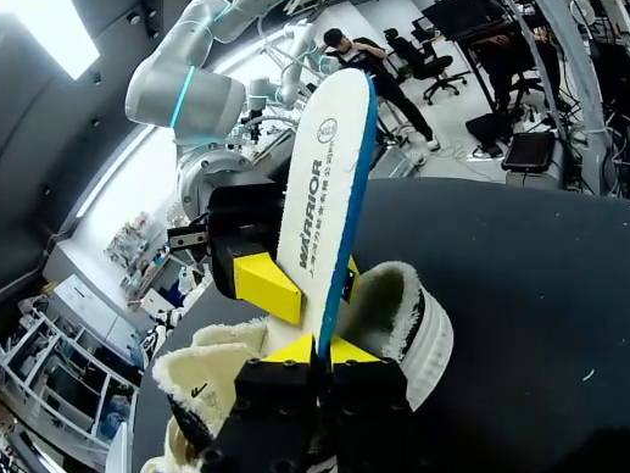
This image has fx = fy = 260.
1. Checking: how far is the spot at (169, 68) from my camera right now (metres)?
0.249
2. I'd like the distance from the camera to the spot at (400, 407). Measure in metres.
0.063
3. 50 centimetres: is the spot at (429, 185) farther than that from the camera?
no
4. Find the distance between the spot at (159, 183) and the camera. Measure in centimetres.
370.1
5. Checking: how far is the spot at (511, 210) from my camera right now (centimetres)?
16.1
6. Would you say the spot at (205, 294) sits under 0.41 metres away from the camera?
no
